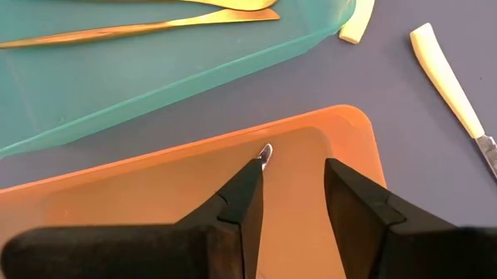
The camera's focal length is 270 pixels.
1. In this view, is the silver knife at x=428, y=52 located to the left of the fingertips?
no
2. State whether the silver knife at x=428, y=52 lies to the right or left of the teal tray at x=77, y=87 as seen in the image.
right
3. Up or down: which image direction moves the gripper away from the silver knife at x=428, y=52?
down
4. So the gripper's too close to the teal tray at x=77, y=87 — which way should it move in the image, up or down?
down
